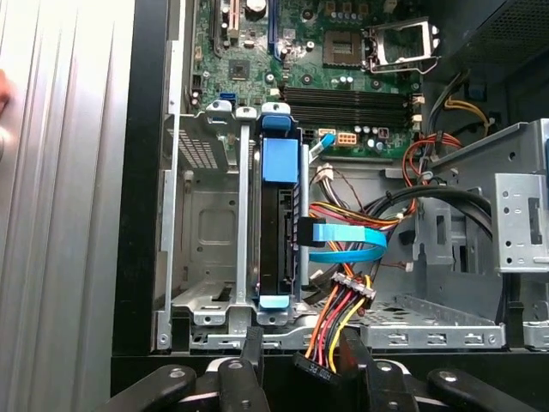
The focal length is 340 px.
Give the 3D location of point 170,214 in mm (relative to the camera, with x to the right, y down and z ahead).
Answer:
(-56, 2, 182)

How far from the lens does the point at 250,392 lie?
92mm

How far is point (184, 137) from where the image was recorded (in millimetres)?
241

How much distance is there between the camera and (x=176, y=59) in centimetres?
19.2

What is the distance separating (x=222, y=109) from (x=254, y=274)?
0.324 ft

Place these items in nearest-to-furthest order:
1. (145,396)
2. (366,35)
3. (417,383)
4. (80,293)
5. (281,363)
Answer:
(145,396), (417,383), (281,363), (80,293), (366,35)

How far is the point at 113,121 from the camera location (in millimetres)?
353

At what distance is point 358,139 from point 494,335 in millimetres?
219

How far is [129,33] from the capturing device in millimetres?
364

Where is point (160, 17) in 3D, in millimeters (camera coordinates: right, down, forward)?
(-63, -106, 186)

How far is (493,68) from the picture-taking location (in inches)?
13.75

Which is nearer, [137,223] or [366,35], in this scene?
[137,223]

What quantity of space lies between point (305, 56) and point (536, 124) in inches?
8.80

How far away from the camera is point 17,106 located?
1.141 ft

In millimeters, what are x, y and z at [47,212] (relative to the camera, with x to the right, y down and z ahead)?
(-229, 2, 339)

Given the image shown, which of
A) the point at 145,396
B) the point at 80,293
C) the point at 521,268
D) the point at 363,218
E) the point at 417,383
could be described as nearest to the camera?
the point at 145,396

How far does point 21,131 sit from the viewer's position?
0.345m

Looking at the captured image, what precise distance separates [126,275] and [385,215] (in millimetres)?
246

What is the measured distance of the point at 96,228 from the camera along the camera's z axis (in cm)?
34.0

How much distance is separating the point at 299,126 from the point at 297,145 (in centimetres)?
14.9

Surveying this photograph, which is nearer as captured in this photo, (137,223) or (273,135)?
(137,223)

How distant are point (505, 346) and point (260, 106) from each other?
28.2cm

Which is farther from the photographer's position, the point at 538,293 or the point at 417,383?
the point at 538,293
